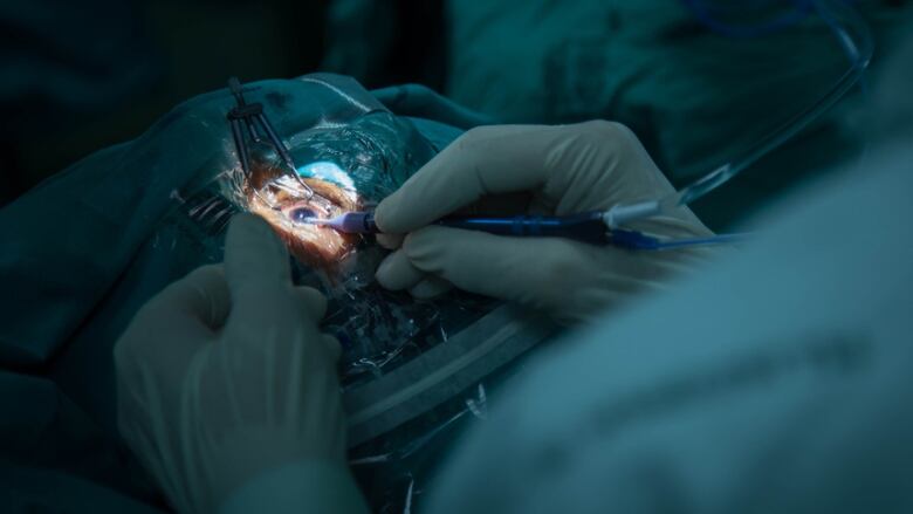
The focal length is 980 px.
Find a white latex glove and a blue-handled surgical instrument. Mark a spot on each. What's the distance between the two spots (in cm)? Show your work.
White latex glove: pixel (537, 191), depth ≈ 43.2 cm
Blue-handled surgical instrument: pixel (533, 228), depth ≈ 39.4 cm
Difference in the image plane ≈ 1.8 cm
Depth difference = 43.2 - 39.4 = 3.8 cm
Total distance = √(difference in the image plane² + depth difference²) = √(1.8² + 3.8²) = 4.2 cm
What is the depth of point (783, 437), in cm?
23.1
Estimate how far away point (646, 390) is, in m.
0.241
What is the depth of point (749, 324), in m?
0.238
